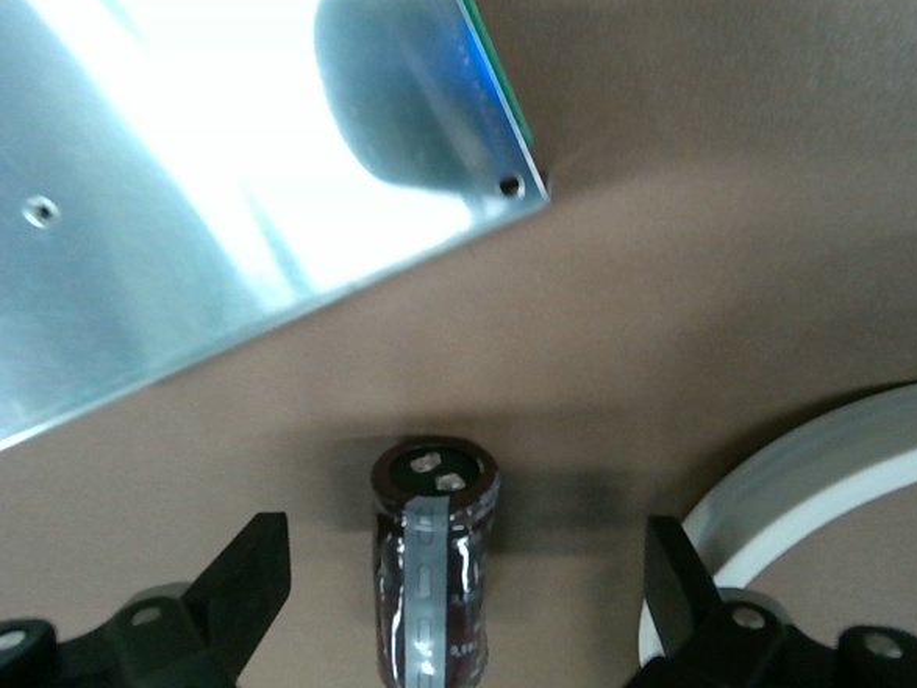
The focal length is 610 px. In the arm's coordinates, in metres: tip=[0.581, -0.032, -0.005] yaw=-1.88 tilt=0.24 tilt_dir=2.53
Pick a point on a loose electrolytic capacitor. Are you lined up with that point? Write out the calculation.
Loose electrolytic capacitor: pixel (439, 565)
Spot straight below the gripper: (466, 548)
Gap right in the image ≈ -0.002 m
Gap up in the image ≈ 0.016 m, ignoring height (the point only appears below the landing spot because of the viewpoint)
Image right, in the arm's axes = (cos(yaw), sin(yaw)) = (cos(-1.88), sin(-1.88)) = (-0.304, -0.953)
Image up, in the arm's axes = (-sin(yaw), cos(yaw)) = (0.953, -0.304)
Move = gap right * image right + gap up * image up = -0.002 * (-0.304, -0.953) + 0.016 * (0.953, -0.304) = (0.016, -0.003) m
Target = tip + move = (0.581, -0.032) + (0.016, -0.003) = (0.597, -0.035) m
Distance to move = sqrt(0.016^2 + (-0.003)^2) = 0.016 m
Lined up (within 0.02 m)? 0.016 < 0.02, so yes
